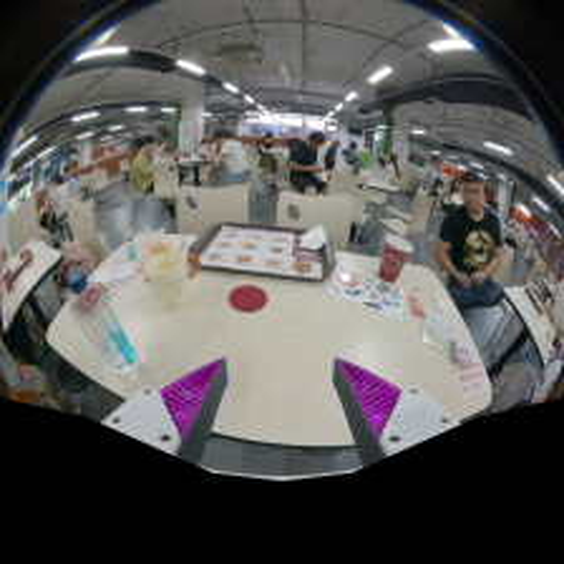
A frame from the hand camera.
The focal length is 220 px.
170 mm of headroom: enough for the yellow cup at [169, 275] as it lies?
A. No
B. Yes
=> B. Yes
